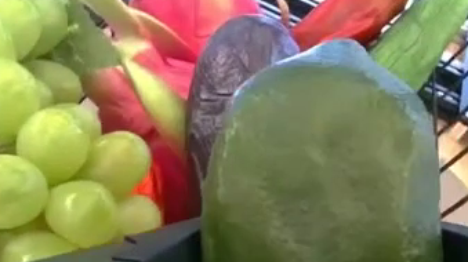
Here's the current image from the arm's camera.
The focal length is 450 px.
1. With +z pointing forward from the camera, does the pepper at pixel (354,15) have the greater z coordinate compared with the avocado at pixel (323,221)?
yes
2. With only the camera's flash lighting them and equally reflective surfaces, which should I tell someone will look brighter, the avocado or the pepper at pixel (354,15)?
the avocado
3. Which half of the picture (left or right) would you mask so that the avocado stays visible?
left
